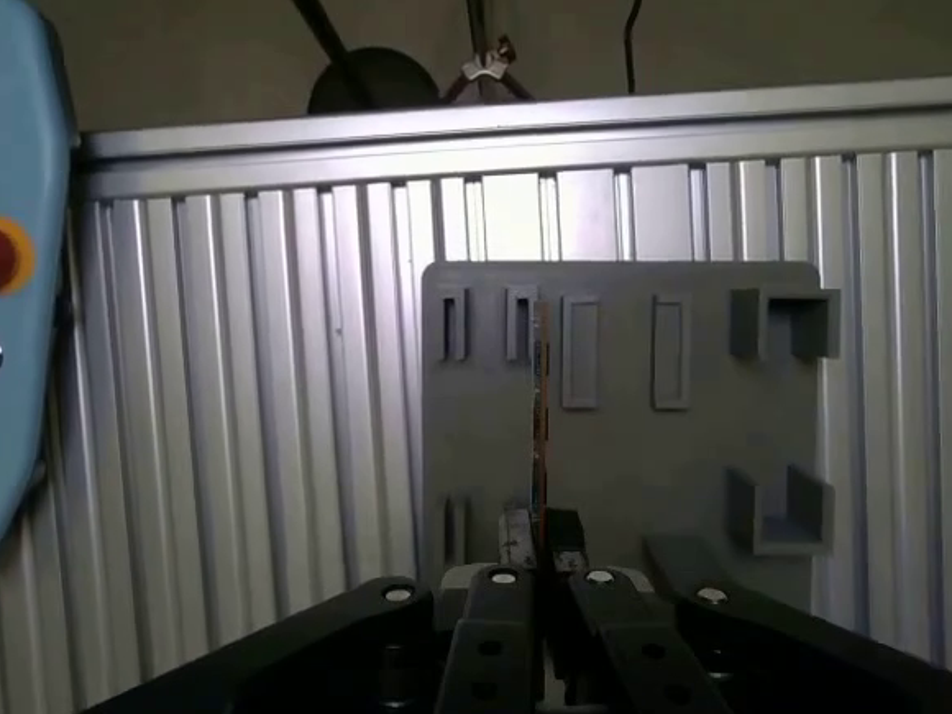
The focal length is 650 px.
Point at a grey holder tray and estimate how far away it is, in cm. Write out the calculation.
Position in the image: (683, 361)
Endpoints: (424, 434), (814, 434)
Size in pixels = 814 - 424 = 390 px
True size ≈ 20.5 cm
Distance from the camera = focal length * true size / size in pixels = 650 * 20.5 / 390 = 34.2 cm
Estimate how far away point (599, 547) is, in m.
0.343
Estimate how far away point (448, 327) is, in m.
0.326
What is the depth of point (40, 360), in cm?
31.6
